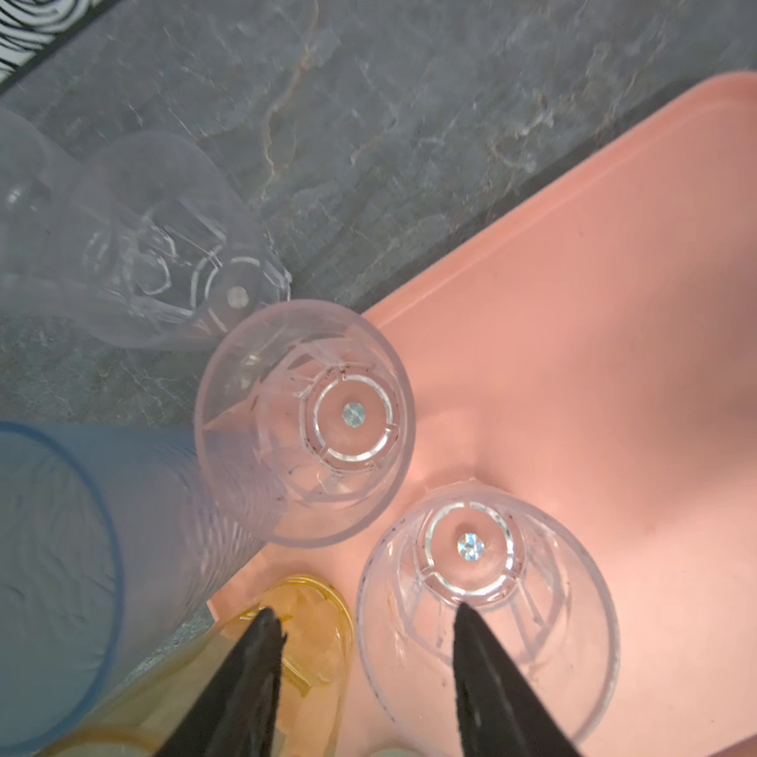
Give me the range from the camera to the tray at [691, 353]. Give it in cm. Digits only.

21.2

What lateral offset separates the tray from the gripper's fingertips (cm)? Digits only. Use signs: + is left.

-16.3

